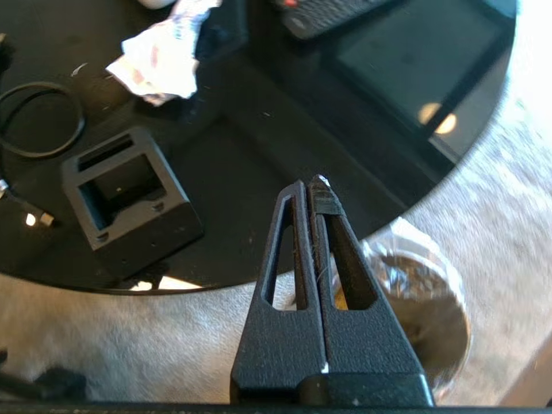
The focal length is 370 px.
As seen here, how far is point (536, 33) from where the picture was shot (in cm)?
99.9

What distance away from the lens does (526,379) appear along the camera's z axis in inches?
28.20

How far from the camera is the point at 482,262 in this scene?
79.1cm

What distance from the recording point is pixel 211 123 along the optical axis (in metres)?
0.400

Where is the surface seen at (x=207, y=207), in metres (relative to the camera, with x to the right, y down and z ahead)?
(-0.070, 0.000, 0.372)

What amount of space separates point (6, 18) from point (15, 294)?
55.4cm

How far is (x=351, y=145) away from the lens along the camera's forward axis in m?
0.398

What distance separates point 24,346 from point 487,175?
1.070 m

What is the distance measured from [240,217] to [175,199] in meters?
0.068

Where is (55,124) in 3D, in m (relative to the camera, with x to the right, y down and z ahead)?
(-0.243, -0.091, 0.400)

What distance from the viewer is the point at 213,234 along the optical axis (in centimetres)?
36.5

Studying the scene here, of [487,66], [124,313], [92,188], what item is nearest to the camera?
[92,188]

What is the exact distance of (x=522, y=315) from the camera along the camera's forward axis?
75.3 cm

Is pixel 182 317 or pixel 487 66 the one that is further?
pixel 182 317

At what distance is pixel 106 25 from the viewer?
443 mm

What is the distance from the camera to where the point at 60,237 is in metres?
0.362

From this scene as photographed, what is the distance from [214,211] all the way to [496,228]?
71.8 centimetres

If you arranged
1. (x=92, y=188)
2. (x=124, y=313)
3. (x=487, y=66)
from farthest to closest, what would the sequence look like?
1. (x=124, y=313)
2. (x=487, y=66)
3. (x=92, y=188)

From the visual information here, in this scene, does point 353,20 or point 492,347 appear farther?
point 492,347

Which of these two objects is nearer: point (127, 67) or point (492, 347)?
point (127, 67)

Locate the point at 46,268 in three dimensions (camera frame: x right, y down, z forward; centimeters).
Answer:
(-22.4, 6.0, 35.2)

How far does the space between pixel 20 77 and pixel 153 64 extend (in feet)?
0.538

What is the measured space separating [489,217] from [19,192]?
878 mm
